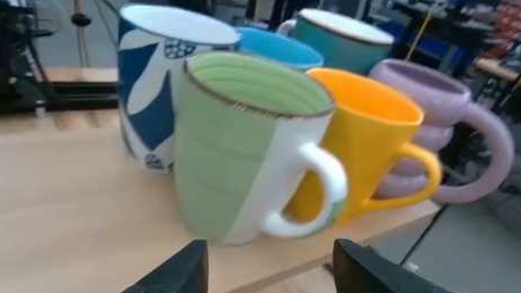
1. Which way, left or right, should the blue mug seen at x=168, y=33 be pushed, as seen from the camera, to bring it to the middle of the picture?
right
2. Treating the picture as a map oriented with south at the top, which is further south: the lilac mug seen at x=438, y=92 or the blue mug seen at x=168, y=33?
the blue mug
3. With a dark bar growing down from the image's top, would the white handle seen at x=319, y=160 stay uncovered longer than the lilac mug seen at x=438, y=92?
yes
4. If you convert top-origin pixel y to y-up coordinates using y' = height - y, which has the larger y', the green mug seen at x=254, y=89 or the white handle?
the green mug
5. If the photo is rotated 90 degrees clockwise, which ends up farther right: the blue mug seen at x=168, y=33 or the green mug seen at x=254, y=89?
the blue mug
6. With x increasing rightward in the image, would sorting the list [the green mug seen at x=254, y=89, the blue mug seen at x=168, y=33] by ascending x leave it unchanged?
no
